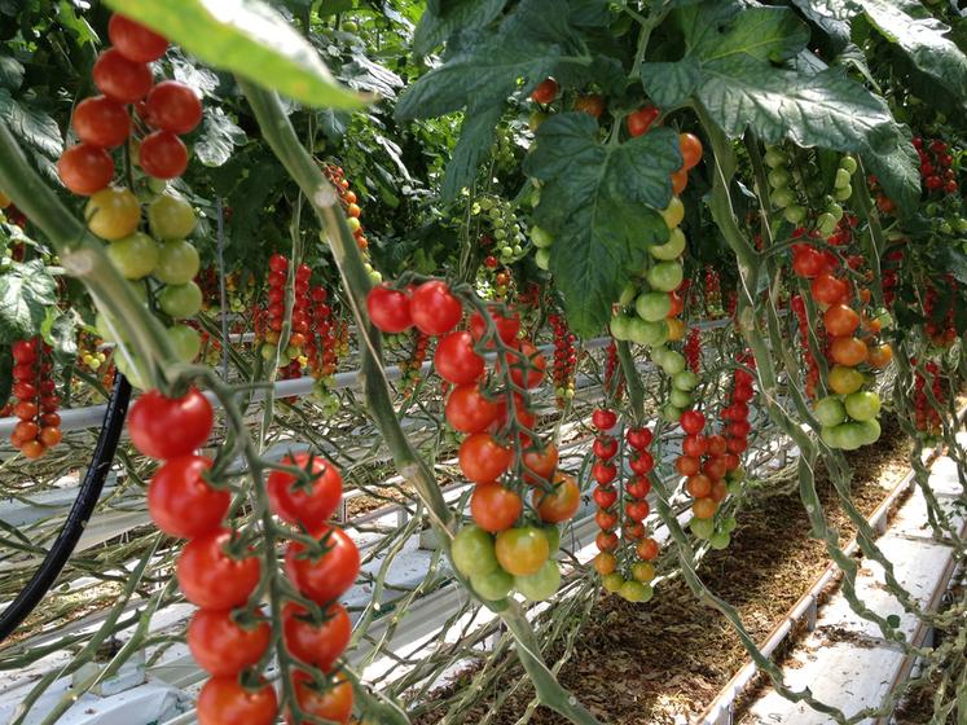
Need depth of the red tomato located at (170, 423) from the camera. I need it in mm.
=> 432 mm
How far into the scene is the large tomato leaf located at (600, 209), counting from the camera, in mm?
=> 667 mm
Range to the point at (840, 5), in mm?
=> 752 mm
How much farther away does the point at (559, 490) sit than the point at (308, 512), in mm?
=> 80 mm
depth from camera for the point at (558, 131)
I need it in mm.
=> 682 mm
